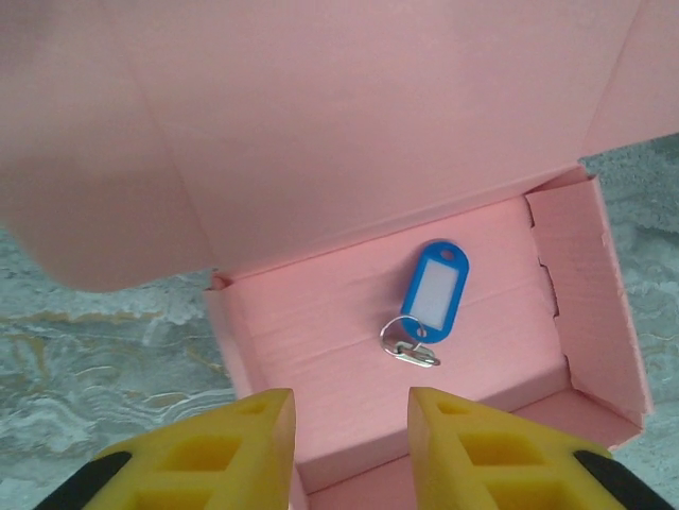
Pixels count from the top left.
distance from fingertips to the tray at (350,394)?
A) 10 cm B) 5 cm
A

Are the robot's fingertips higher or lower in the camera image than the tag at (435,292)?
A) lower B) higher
A

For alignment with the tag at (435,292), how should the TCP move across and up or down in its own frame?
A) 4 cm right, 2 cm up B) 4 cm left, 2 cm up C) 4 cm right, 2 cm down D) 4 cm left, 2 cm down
C

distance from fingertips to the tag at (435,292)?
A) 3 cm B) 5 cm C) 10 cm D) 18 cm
C

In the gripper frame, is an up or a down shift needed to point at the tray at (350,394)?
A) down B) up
A

